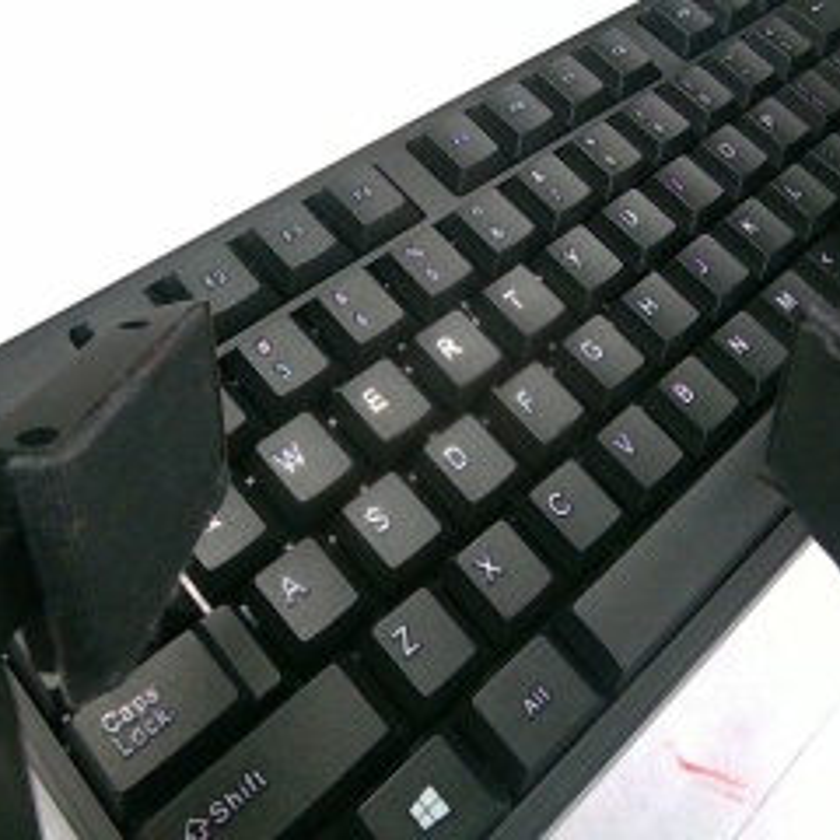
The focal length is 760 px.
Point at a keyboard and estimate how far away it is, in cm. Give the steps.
Location: (512, 295)
Opposite edges: (384, 138), (681, 678)
Size in pixels = √((681 − 384)² + (678 − 138)²) = 616 px
True size ≈ 13.0 cm
Depth = focal length × true size ÷ size in pixels = 760 × 13.0 ÷ 616 = 16.0 cm
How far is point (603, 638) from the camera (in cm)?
13.1
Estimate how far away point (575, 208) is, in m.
0.172
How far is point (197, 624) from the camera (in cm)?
12.3
